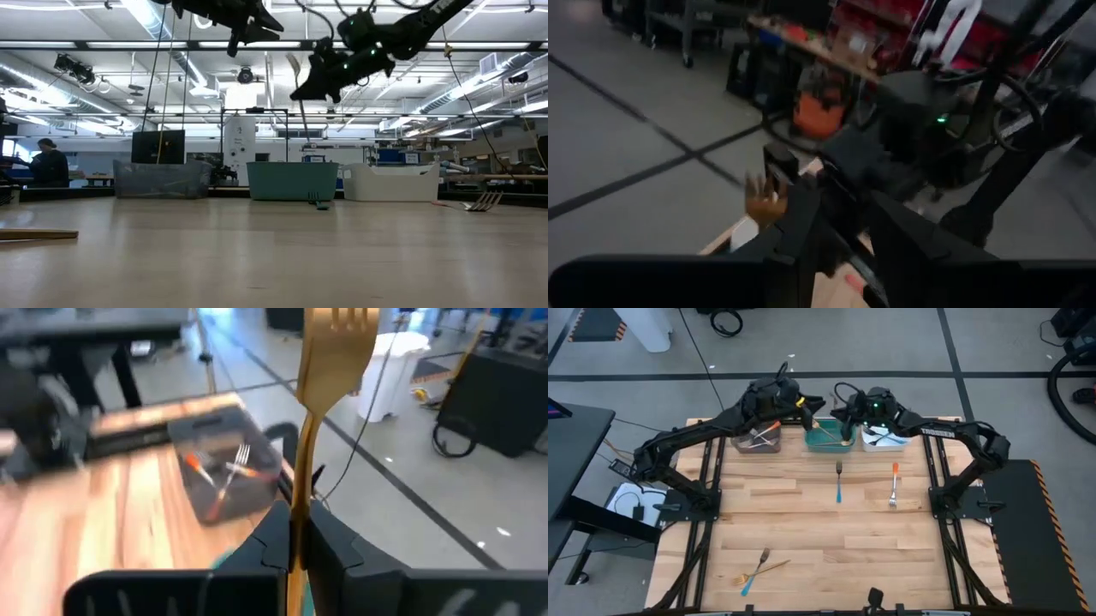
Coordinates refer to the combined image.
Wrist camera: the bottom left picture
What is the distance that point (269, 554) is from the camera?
64 millimetres

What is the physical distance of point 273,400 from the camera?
254.8 cm

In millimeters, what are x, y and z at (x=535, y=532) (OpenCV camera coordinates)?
(1304, 343, 1362)

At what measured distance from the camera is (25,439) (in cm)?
46.2

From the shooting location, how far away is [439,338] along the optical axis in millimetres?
4028

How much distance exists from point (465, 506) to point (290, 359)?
2.588 meters

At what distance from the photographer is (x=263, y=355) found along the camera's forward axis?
3515 mm

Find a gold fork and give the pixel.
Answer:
[329,359]

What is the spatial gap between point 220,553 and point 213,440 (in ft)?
0.767

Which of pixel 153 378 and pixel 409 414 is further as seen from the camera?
pixel 153 378

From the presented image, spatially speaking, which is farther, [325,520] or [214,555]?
[214,555]

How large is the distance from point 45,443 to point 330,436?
71.33 inches

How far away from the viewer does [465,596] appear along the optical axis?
0.118ft

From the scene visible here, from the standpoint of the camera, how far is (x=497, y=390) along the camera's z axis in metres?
1.737

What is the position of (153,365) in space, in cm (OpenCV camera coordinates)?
(-140.6, -115.4, 325.5)

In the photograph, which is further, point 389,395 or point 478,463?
point 389,395

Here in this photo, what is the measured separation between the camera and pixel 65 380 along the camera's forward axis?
0.828m

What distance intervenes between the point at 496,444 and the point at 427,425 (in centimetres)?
46.9
